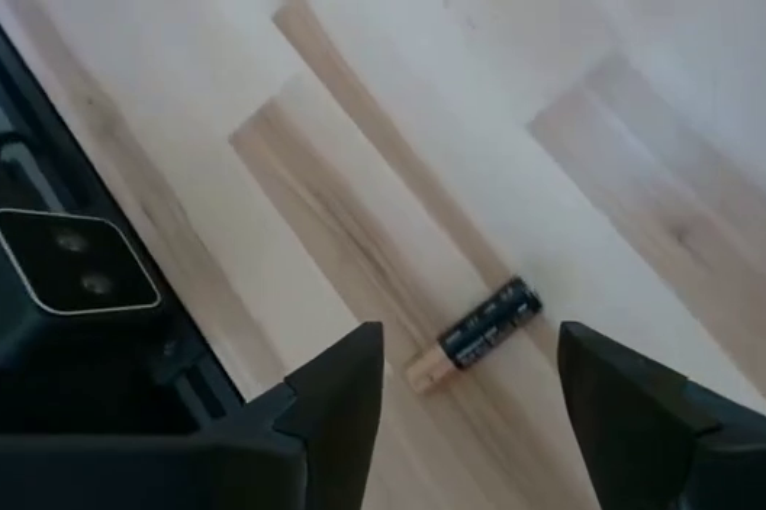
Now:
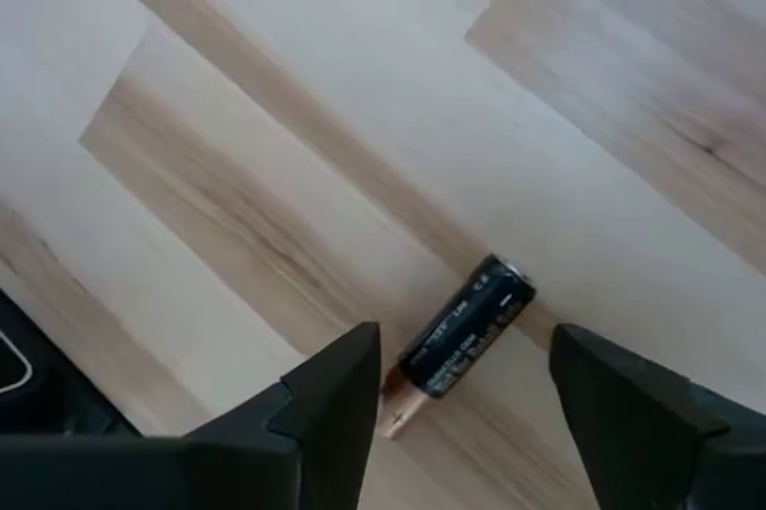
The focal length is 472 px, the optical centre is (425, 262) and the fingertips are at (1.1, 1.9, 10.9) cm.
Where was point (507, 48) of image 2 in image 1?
[552, 140]
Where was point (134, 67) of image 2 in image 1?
[281, 96]
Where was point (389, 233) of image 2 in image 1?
[446, 250]
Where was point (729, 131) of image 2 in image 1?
[692, 224]
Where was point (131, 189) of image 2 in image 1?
[259, 182]
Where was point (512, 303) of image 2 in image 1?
[526, 311]
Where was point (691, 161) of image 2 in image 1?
[665, 240]
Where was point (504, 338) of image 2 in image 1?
[514, 336]
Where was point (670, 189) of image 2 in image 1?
[649, 256]
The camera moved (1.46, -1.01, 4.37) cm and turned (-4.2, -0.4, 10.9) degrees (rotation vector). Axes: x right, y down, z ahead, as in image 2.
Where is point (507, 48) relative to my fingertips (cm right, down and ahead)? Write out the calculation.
Same point in image 1: (552, 140)
Lens distortion: small
With the camera's turn undone = (552, 140) rotated by (4.2, 0.4, -10.9) degrees = (529, 79)
Shift in y = 79 - 48 = 31 px
Pixels from centre = 79 - 262 = -183 px
Depth = (focal length · move down - pixels from centre · move ahead) / shift = (472 · (-1.01) - (-183) · 4.37) / 31 = (-476.72 - (-799.71)) / 31 = 322.99 / 31 = 10.4 cm
Right of the camera = (x - centre x) · depth / focal length = (507 - 425) · 10.4 / 472 = 1.8 cm
Down from the camera = (y - centre y) · depth / focal length = (48 - 262) · 10.4 / 472 = -4.7 cm
From the fingertips = (right, down, depth) - fingertips = (1.8, -4.7, 10.4) - (1.1, 1.9, 10.9) = (0.7, -6.6, -0.5) cm
Would the fingertips close on that exact spot? no
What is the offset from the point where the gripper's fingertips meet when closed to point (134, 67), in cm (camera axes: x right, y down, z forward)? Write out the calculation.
Same point in image 1: (281, 96)
Lens distortion: small
With the camera's turn undone = (281, 96) rotated by (4.2, 0.4, -10.9) degrees = (248, 88)
Shift in x = 248 - 134 = 114 px
Pixels from centre = 248 - 425 = -177 px
Depth = (focal length · move right - pixels from centre · move ahead) / shift = (472 · 1.46 - (-177) · 4.37) / 114 = (689.12 - (-773.49)) / 114 = 1462.61 / 114 = 12.8 cm
Right of the camera ≈ -8.0 cm
Down from the camera ≈ -5.4 cm
From the fingertips = (right, down, depth) - fingertips = (-8.0, -5.4, 12.8) - (1.1, 1.9, 10.9) = (-9.1, -7.3, 1.9) cm
Would the fingertips close on that exact spot? no
